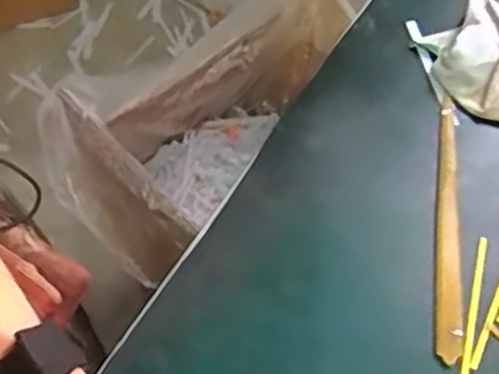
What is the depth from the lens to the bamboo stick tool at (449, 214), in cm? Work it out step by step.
Edges: (449, 98), (447, 365)
Actual span across the line of sight: about 19.0 cm
Span in the image = sqrt((449 - 447)^2 + (365 - 98)^2) = 267 px
Focal length: about 720 px
Distance = focal length * actual span / span in the image = 720 * 19.0 / 267 = 51.2 cm
